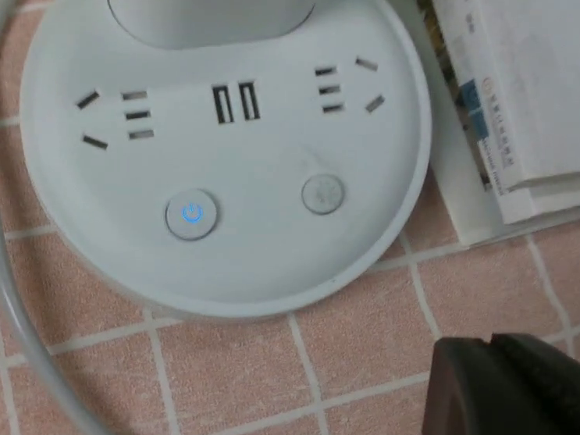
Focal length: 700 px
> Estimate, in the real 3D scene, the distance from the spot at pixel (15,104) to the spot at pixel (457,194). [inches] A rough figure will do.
6 inches
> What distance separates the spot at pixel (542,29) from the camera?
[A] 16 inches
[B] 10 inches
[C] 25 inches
B
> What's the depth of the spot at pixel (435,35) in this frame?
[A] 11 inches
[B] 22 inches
A
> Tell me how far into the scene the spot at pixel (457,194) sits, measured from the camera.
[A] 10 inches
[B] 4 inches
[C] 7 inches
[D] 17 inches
A
